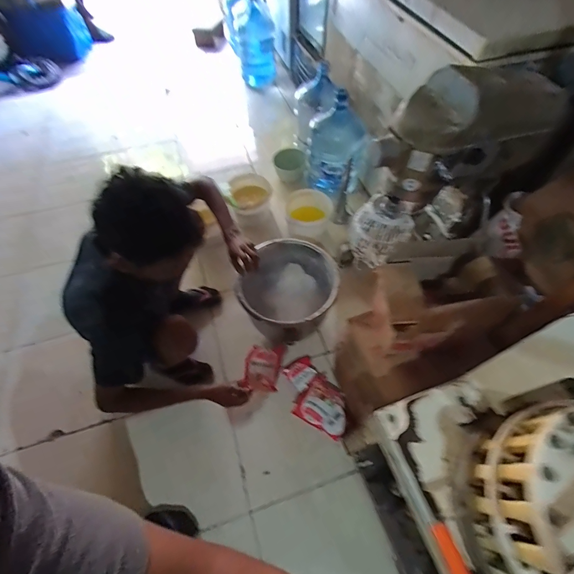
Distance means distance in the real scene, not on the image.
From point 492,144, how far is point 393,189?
250mm

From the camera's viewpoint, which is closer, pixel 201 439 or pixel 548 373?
pixel 548 373

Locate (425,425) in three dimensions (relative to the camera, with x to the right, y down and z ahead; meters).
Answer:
(0.257, 0.258, 0.579)

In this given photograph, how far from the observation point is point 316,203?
55.84 inches

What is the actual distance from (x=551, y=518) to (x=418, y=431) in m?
0.24

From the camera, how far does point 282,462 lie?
1033mm

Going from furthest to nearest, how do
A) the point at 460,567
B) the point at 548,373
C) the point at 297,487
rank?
the point at 297,487, the point at 460,567, the point at 548,373

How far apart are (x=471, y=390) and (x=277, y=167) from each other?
4.747 ft

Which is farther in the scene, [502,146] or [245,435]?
[245,435]

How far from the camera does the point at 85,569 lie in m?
0.15

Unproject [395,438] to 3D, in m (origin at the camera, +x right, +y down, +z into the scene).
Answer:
(0.202, 0.283, 0.581)

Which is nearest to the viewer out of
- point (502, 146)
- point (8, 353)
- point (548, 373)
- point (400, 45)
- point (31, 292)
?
point (548, 373)

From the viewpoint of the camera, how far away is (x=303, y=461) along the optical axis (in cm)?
102.7

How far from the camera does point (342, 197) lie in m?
1.48

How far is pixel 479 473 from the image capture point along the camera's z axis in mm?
473

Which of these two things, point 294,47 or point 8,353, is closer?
point 8,353

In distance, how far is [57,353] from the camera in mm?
1310

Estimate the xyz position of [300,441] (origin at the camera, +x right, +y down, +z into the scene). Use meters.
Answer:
(0.044, 0.525, 1.055)

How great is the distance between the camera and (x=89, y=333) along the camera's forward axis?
790 mm

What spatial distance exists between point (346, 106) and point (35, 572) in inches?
62.81

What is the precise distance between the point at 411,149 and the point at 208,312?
36.96 inches

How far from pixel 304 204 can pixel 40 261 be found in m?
1.27

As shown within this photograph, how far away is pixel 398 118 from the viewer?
0.74 metres
